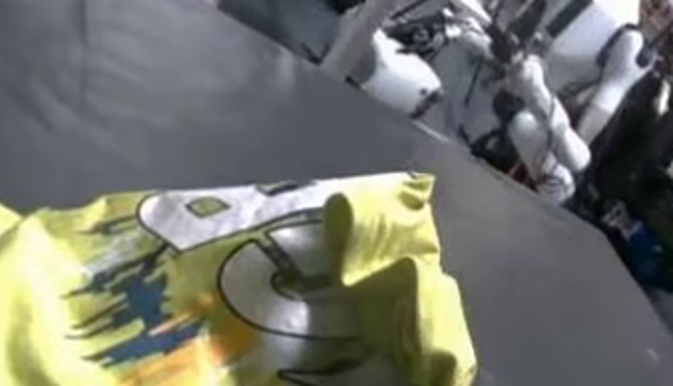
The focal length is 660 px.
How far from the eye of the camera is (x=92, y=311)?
249 millimetres

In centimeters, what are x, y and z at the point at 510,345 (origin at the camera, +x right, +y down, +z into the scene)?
(12.9, 11.2, 46.4)

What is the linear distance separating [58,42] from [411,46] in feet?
6.500

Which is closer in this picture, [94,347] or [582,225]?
[94,347]

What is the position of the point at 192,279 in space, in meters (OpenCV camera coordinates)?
(-0.059, 0.037, 0.280)

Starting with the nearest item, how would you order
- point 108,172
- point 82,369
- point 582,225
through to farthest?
1. point 82,369
2. point 108,172
3. point 582,225

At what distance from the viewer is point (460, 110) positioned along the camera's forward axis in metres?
3.952

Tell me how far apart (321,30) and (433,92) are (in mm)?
711

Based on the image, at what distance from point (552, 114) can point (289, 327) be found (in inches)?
66.29

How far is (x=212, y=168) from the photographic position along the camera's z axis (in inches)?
15.90

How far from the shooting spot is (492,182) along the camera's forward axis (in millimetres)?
705

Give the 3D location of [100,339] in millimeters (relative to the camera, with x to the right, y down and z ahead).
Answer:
(-83, 52, 240)

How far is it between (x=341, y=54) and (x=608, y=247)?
96.3cm

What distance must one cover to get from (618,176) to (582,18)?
5.038 feet

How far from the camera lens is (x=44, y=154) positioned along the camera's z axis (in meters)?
0.330

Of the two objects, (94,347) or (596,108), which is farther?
(596,108)

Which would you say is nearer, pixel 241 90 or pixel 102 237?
pixel 102 237

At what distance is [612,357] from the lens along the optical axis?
1.855 feet

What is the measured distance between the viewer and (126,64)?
431 mm

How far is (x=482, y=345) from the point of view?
1.443 feet

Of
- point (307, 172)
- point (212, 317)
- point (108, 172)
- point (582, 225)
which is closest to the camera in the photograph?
point (212, 317)

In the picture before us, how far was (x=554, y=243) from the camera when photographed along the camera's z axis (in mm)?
683

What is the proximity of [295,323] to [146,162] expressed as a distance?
15.4 centimetres
